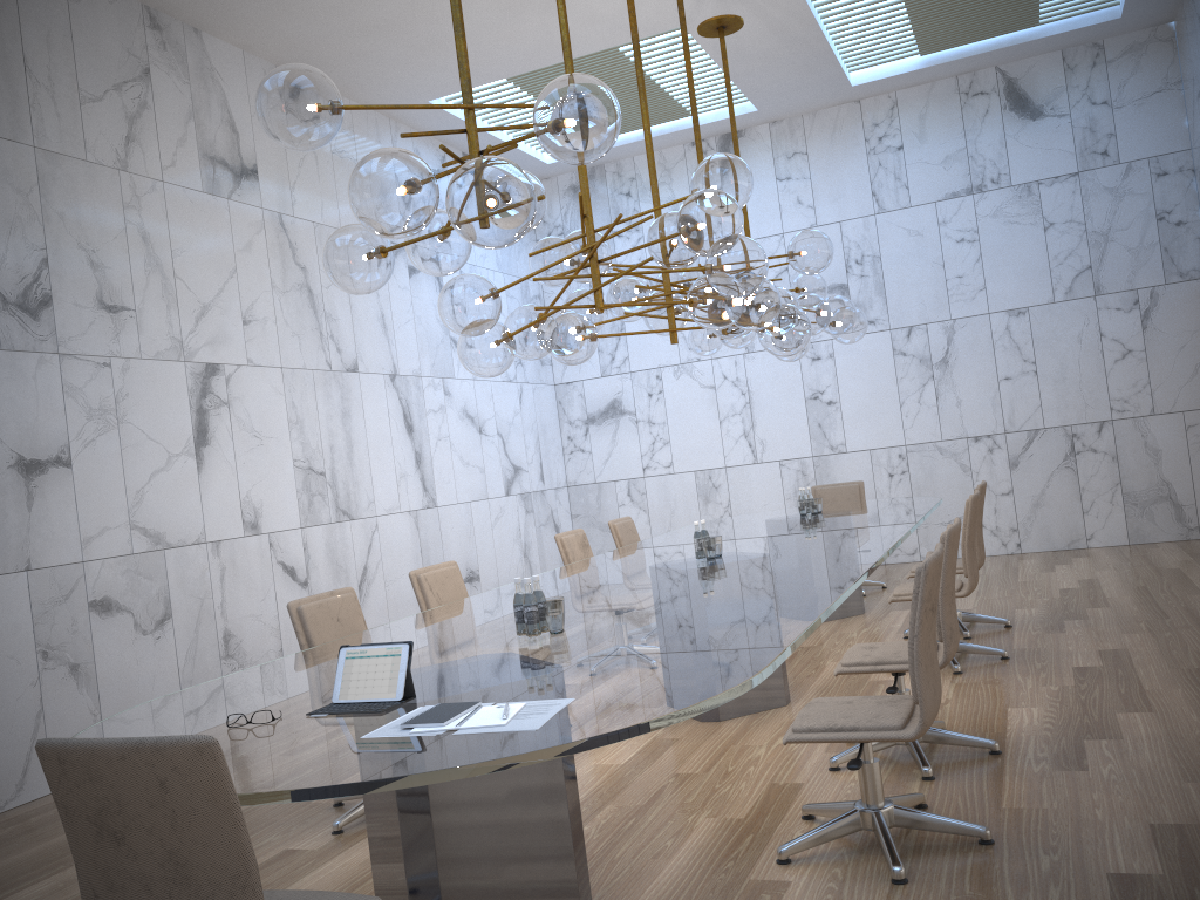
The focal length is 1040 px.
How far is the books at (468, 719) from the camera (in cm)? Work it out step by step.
Edge pixels: (403, 724), (522, 708)
Actual size: about 29.8 cm
Size in the image = sqrt((522 - 403)^2 + (724 - 708)^2) = 120 px
Distance = focal length * actual size / size in the image = 1040 * 29.8 / 120 = 258.3 cm
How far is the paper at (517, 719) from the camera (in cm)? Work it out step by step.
Edge pixels: (454, 733), (573, 700)
Actual size: about 30.1 cm
Size in the image = sqrt((573 - 454)^2 + (733 - 700)^2) = 123 px
Distance = focal length * actual size / size in the image = 1040 * 30.1 / 123 = 254.5 cm
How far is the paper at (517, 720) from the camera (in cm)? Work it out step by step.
Edge pixels: (454, 733), (573, 701)
Actual size: about 30.0 cm
Size in the image = sqrt((573 - 454)^2 + (733 - 701)^2) = 123 px
Distance = focal length * actual size / size in the image = 1040 * 30.0 / 123 = 253.7 cm
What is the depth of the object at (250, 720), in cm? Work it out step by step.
Edge pixels: (226, 723), (281, 717)
Actual size: about 15.3 cm
Size in the image = sqrt((281 - 226)^2 + (723 - 717)^2) = 55 px
Distance = focal length * actual size / size in the image = 1040 * 15.3 / 55 = 289.3 cm
